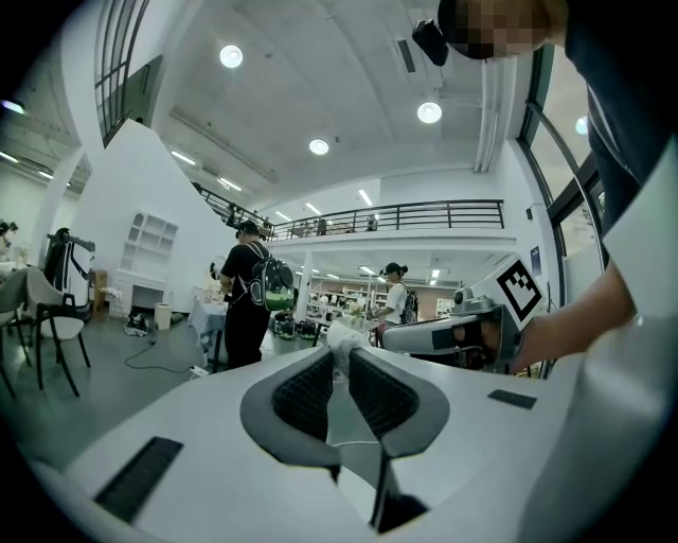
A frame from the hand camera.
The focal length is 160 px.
1. closer one? the surface at [273, 153] / the surface at [209, 180]
Reply in plain English.
The surface at [273, 153] is closer to the camera.
2. closer one? the surface at [327, 254] / the surface at [477, 207]
Reply in plain English.
The surface at [477, 207] is closer to the camera.
3. closer one? the surface at [261, 195] / the surface at [446, 137]
Reply in plain English.
The surface at [446, 137] is closer to the camera.
4. What distance separates the surface at [217, 173] from the camera? In feet, please. Reply in plain English.
Looks like 24.6 feet.
5. Please estimate how far the surface at [261, 195] lies from the surface at [209, 180]. In feet, please. Reply in plain English.
About 11.9 feet apart.
6. Determine the distance from the surface at [477, 207] to the surface at [273, 153]. In feet, please. Reply in plain English.
29.8 feet or so.
